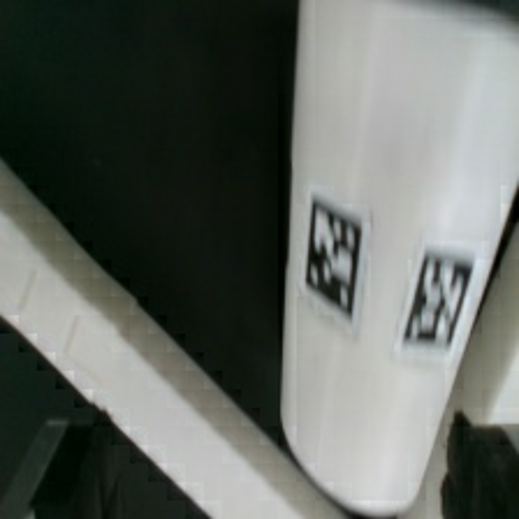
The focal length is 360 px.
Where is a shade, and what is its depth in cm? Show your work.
Location: (395, 232)
Opposite edges: (289, 253), (492, 263)
Size in the image = √((492 − 289)² + (263 − 253)²) = 203 px
Physical size ≈ 6.9 cm
Depth = focal length × physical size / size in the image = 360 × 6.9 / 203 = 12.2 cm
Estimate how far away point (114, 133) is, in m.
0.176
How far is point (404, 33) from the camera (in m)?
0.100
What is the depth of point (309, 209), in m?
0.130
